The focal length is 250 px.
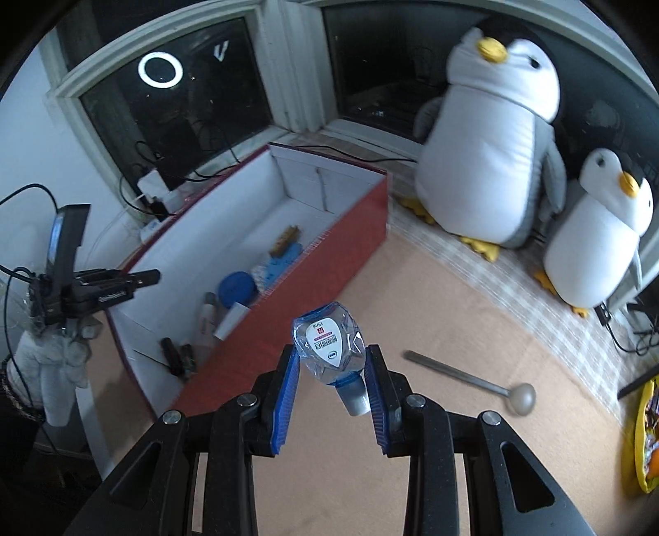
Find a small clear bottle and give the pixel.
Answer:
[325,334]

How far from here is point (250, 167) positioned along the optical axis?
0.31m

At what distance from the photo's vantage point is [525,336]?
0.23m

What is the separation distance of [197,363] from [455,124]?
402 millimetres

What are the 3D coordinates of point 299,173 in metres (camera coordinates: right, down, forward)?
(-0.043, -0.156, 0.329)

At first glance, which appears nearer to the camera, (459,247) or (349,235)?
(349,235)

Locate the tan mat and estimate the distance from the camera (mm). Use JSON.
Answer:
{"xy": [343, 481], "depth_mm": 185}

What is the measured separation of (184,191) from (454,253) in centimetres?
46.1

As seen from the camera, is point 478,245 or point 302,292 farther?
point 478,245

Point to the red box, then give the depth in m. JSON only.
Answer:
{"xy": [354, 231], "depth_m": 0.236}

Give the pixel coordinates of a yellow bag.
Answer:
(642, 437)

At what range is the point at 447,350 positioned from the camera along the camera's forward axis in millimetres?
238

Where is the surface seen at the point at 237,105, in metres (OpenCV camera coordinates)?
(-0.202, -0.393, 0.427)

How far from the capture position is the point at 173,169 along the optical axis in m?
0.36

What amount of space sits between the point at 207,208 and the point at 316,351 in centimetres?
27.0

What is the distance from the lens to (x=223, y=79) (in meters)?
0.36

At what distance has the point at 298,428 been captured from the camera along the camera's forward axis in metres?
0.22

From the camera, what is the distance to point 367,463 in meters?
0.19

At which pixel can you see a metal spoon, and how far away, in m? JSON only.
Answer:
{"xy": [473, 382], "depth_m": 0.213}

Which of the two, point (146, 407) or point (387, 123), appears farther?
point (387, 123)

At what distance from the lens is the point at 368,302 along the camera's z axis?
0.28 metres

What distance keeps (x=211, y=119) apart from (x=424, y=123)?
0.42 m
